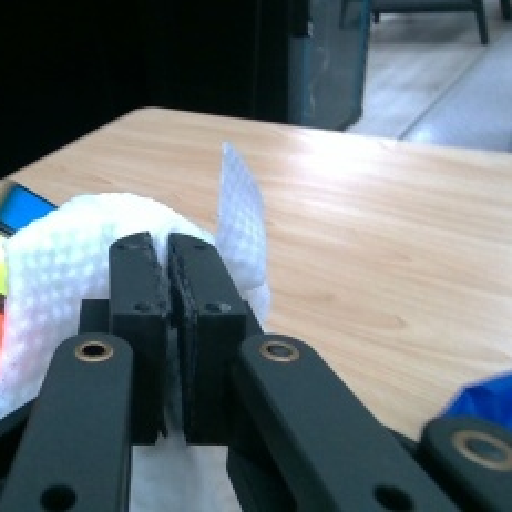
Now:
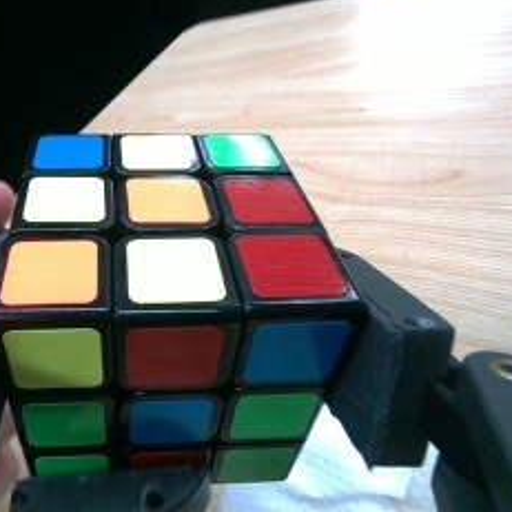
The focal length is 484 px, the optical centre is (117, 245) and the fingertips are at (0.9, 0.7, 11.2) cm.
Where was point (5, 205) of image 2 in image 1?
out of view
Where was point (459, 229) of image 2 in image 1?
[321, 342]
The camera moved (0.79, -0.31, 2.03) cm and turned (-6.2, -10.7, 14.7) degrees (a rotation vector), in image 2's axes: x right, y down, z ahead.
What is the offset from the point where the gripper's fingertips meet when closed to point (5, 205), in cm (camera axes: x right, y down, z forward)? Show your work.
Match in image 1: out of view, so can't triangulate
Depth ≈ 16.1 cm
Right of the camera = (x - centre x) × depth / focal length = (5 - 117) × 16.1 / 484 = -3.7 cm
Down from the camera = (y - centre y) × depth / focal length = (205 - 245) × 16.1 / 484 = -1.3 cm
Offset = (right, down, depth) - fingertips = (-3.7, -1.3, 16.1) - (0.9, 0.7, 11.2) = (-4.6, -2.0, 4.9) cm
Would the fingertips close on that exact spot? no
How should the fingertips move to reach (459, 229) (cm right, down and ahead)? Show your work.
Match in image 1: (321, 342)
Lens distortion: small, but the point shifts too little to triangulate reliably
Depth ≈ 23.0 cm
Right of the camera ≈ 16.4 cm
Down from the camera ≈ -0.8 cm
Offset = (right, down, depth) - fingertips = (16.4, -0.8, 23.0) - (0.9, 0.7, 11.2) = (15.5, -1.5, 11.8) cm
Would the fingertips close on that exact spot? no
